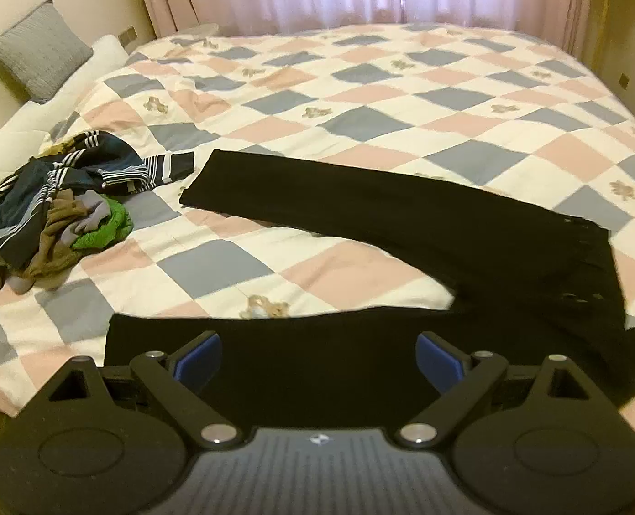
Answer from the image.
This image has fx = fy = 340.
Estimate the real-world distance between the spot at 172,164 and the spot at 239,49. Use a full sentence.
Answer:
The straight-line distance between the spot at 172,164 and the spot at 239,49 is 667 millimeters.
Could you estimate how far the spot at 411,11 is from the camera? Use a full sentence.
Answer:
In camera coordinates, the spot at 411,11 has a depth of 1469 millimeters.
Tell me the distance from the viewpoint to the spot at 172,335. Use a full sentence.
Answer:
The distance between the camera and the spot at 172,335 comes out to 479 millimeters.
